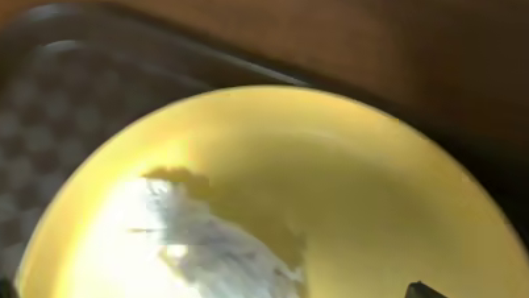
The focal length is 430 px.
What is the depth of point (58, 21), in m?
0.201
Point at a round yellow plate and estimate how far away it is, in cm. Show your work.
Position in the image: (380, 232)
Edge pixels: (29, 244), (523, 244)
Span in the image = 523 - 29 = 494 px
Actual span ≈ 17.3 cm
Distance = focal length * actual span / span in the image = 430 * 17.3 / 494 = 15.1 cm
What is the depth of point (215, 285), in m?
0.158
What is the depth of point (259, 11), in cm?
19.7
